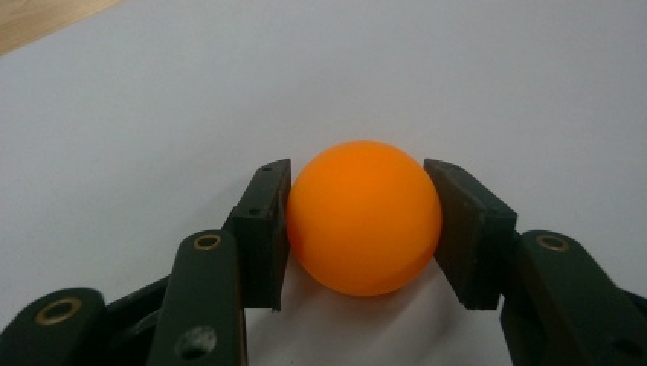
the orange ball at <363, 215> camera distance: 6.8 cm.
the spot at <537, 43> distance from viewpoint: 14.9 cm.
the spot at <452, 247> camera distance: 7.9 cm.
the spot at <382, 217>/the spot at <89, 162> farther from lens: The spot at <89, 162>.
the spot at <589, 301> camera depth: 5.3 cm.
